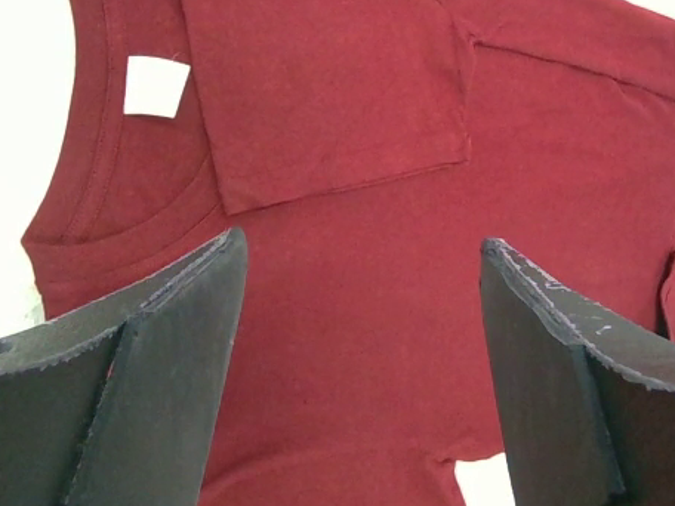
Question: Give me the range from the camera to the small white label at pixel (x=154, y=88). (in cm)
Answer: 30.3 cm.

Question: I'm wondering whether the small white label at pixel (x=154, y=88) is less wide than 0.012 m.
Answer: No.

